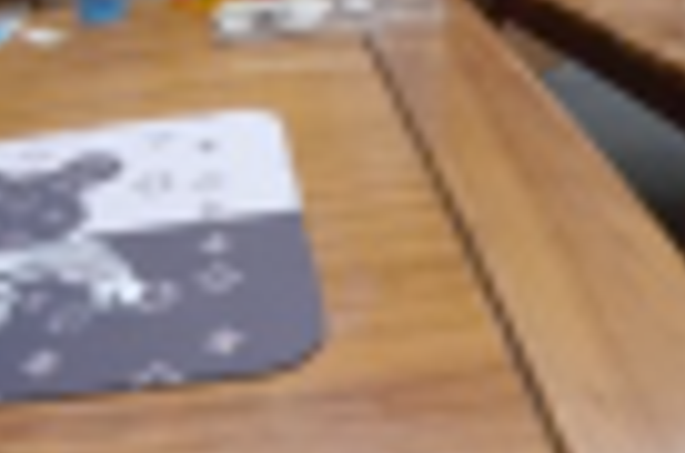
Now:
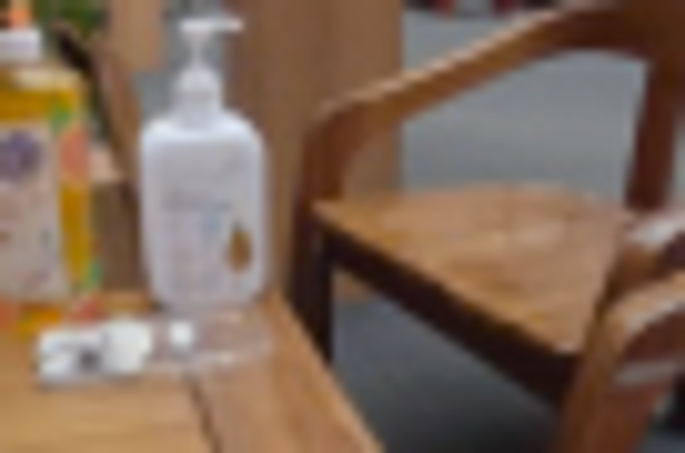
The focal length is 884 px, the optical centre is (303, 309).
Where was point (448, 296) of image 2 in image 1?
[615, 41]
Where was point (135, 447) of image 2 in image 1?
[312, 85]
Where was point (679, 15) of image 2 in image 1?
out of view
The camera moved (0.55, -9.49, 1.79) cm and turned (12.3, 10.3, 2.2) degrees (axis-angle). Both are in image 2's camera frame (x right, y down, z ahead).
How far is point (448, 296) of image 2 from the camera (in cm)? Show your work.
Same point in image 1: (615, 41)
Lens distortion: too large to triangulate
Estimated depth ~ 107.5 cm
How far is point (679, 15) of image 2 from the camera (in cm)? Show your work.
Same point in image 1: out of view, so can't triangulate
Estimated depth ~ 129.5 cm
